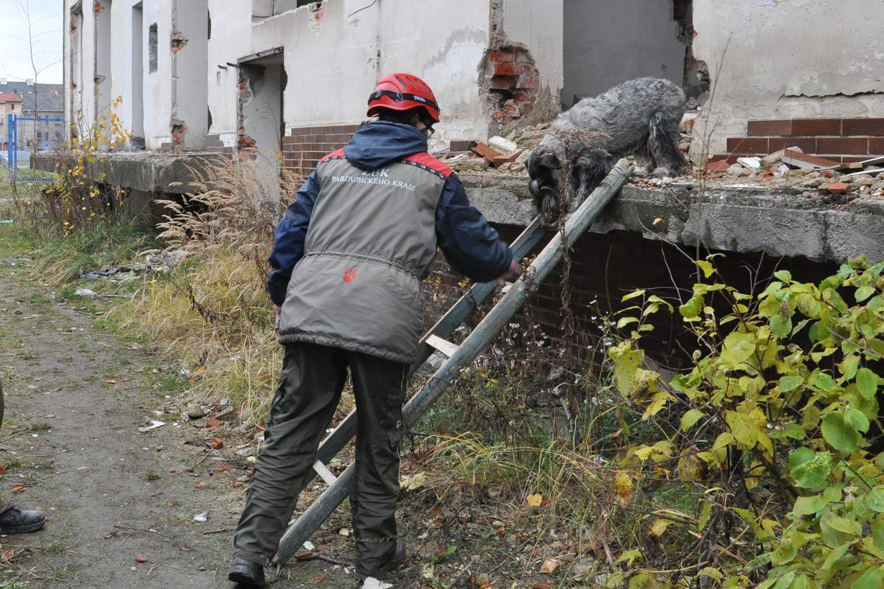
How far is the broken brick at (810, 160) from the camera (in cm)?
402.3
